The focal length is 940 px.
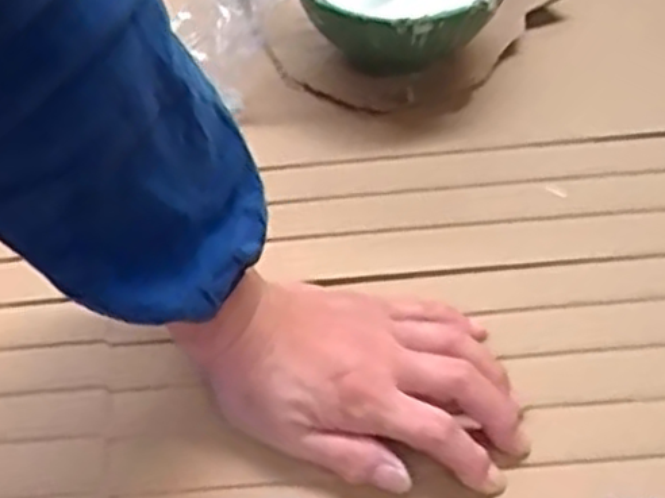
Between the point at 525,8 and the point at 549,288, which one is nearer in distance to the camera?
the point at 549,288

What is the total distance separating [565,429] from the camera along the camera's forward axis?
1.553ft

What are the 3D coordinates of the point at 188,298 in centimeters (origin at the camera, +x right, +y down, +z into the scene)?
(-6.1, 2.1, 39.4)

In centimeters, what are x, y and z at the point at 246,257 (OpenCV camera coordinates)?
(-3.8, 0.3, 40.9)

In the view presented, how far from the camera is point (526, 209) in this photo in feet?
1.80

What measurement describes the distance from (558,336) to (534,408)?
46 millimetres

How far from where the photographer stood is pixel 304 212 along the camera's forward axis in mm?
543

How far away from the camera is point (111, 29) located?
1.073ft

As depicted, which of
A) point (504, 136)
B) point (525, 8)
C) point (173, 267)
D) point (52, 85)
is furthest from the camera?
point (525, 8)

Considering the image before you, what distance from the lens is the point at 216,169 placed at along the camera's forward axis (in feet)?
1.29

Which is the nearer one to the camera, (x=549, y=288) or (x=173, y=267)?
(x=173, y=267)

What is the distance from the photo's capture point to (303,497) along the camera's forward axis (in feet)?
1.46

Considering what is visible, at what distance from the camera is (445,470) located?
1.456 feet

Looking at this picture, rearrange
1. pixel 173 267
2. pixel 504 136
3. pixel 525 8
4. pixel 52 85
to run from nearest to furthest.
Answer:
1. pixel 52 85
2. pixel 173 267
3. pixel 504 136
4. pixel 525 8

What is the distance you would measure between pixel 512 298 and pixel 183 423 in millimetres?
187

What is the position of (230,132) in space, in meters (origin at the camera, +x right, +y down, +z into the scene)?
(-0.044, -0.050, 0.400)

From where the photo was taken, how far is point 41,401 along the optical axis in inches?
18.77

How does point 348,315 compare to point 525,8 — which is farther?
point 525,8

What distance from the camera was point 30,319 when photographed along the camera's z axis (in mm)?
505

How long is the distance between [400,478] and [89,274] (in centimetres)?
17.0

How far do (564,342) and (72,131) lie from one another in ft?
0.94

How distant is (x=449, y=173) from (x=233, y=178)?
193mm

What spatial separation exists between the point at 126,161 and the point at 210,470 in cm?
17.3
